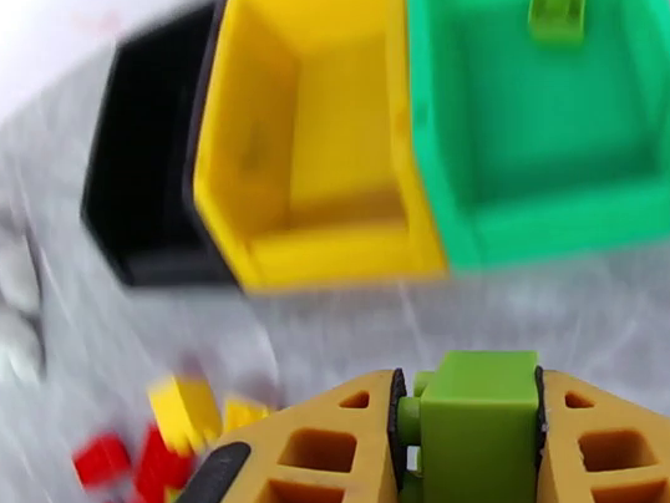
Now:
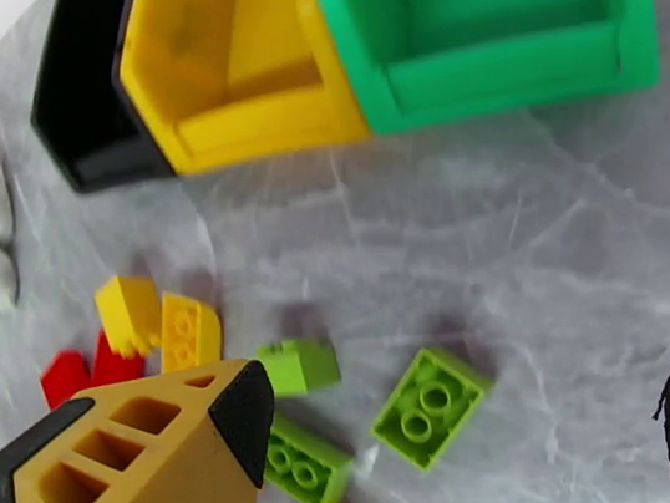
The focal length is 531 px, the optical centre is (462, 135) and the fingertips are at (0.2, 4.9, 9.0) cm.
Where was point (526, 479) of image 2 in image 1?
out of view
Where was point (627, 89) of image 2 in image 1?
out of view
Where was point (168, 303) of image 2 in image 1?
[231, 405]
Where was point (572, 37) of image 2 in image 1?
[637, 196]
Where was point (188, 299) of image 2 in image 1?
[253, 403]
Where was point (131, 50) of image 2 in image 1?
[205, 170]
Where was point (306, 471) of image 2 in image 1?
out of view
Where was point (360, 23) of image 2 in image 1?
[450, 177]
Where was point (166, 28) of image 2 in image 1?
[237, 149]
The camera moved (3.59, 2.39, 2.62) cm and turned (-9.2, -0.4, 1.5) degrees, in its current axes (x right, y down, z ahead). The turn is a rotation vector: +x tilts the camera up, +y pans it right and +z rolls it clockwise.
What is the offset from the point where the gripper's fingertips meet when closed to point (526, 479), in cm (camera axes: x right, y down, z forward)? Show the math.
In image 1: out of view, so can't triangulate
Estimated depth ≈ 19.3 cm
Right of the camera ≈ 2.8 cm
Down from the camera ≈ 15.2 cm
Offset = (right, down, depth) − fingertips = (2.8, 15.2, 19.3) − (0.2, 4.9, 9.0) = (2.6, 10.3, 10.3) cm
Between the fingers? no
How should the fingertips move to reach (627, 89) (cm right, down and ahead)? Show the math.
In image 1: out of view, so can't triangulate
Estimated depth ≈ 19.8 cm
Right of the camera ≈ 6.4 cm
Down from the camera ≈ -1.8 cm
Offset = (right, down, depth) − fingertips = (6.4, -1.8, 19.8) − (0.2, 4.9, 9.0) = (6.2, -6.7, 10.8) cm
Between the fingers? no
